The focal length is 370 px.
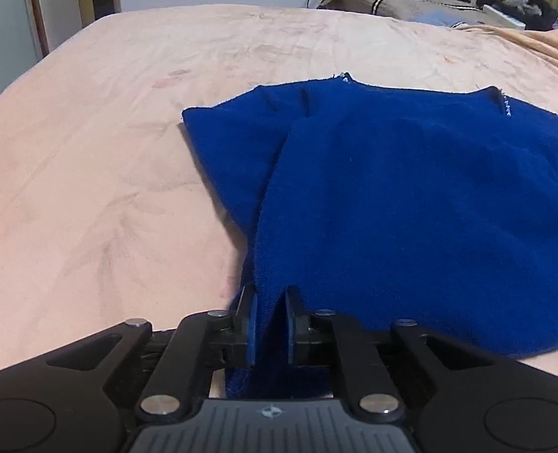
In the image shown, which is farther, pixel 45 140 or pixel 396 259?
pixel 45 140

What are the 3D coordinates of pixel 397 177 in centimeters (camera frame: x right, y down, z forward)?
(7.3, -3.0, 22.0)

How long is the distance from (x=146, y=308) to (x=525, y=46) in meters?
0.783

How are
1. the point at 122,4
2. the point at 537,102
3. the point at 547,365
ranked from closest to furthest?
the point at 547,365
the point at 537,102
the point at 122,4

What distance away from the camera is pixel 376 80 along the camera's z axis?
1.218 ft

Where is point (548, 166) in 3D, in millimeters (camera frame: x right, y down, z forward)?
(223, -46, 247)

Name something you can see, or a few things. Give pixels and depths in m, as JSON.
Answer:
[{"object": "small dark blue knit garment", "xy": [449, 199], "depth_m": 0.208}, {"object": "peach bed sheet", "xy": [51, 199], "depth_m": 0.219}]

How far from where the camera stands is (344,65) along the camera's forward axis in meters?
0.392

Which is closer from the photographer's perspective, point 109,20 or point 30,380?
point 30,380

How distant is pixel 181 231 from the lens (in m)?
0.209

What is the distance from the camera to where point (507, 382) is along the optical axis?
62 mm

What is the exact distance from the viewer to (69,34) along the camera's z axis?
1.136m

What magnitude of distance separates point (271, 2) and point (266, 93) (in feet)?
3.850

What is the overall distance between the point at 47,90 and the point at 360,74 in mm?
348

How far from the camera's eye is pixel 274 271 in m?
0.159

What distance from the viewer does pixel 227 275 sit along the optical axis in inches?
7.52

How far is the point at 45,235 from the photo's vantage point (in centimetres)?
19.7

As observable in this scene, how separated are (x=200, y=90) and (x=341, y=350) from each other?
30.6 centimetres
